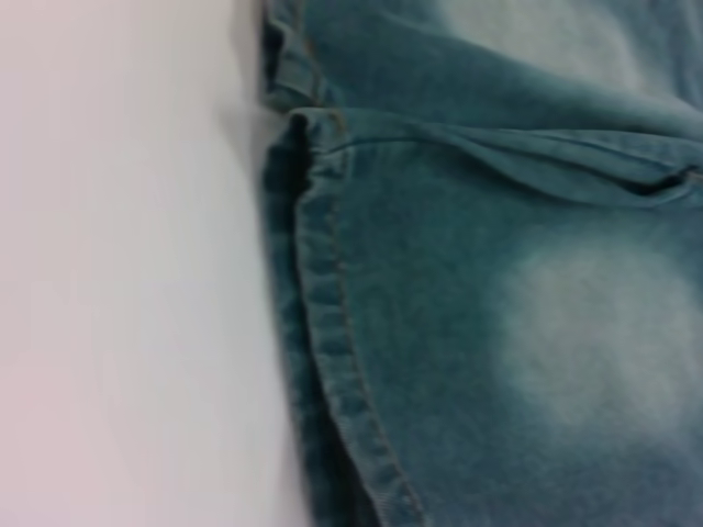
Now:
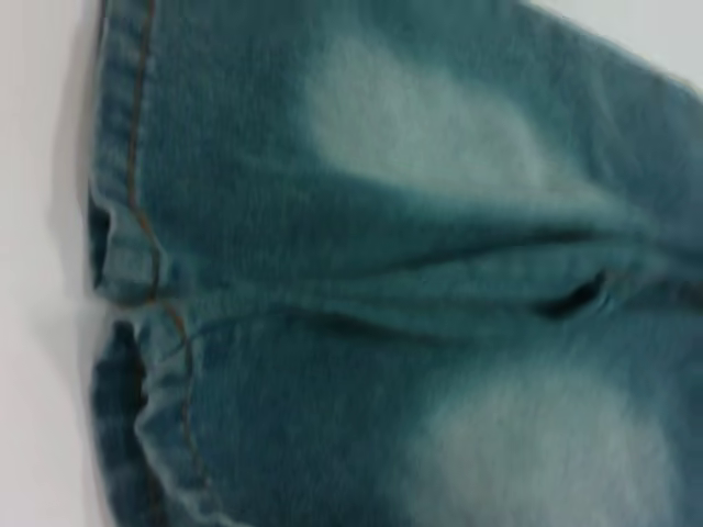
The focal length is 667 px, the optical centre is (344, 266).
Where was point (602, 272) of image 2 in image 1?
[688, 168]
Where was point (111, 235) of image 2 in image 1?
[284, 51]
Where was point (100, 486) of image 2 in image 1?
[266, 247]
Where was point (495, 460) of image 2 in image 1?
[577, 311]
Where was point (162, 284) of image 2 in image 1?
[319, 101]
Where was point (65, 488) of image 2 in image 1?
[241, 241]
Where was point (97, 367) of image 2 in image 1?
[270, 151]
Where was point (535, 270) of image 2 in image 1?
[630, 150]
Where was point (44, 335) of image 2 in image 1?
[229, 122]
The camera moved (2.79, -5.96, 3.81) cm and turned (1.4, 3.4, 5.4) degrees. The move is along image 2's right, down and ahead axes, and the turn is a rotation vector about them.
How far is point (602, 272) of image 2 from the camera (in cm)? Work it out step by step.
In image 1: (688, 168)
Lens distortion: small
With the camera's turn undone = (688, 168) rotated by (-1.4, -3.4, -5.4) degrees = (629, 158)
Parallax in y = 158 - 272 = -114 px
Pixels from centre = 158 - 266 = -108 px
Depth = (focal length × move down - pixels from centre × move ahead) / parallax = (667 × (-5.96) - (-108) × 3.81) / (-114) = (-3975.32 - (-411.48)) / (-114) = -3563.84 / (-114) = 31.3 cm
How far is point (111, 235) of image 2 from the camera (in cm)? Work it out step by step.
In image 1: (284, 51)
Lens distortion: small
With the camera's turn undone = (284, 51) rotated by (-1.4, -3.4, -5.4) degrees = (225, 76)
Parallax in y = 76 - 235 = -159 px
Pixels from centre = 76 - 266 = -190 px
Depth = (focal length × move down - pixels from centre × move ahead) / parallax = (667 × (-5.96) - (-190) × 3.81) / (-159) = (-3975.32 - (-723.9)) / (-159) = -3251.42 / (-159) = 20.4 cm
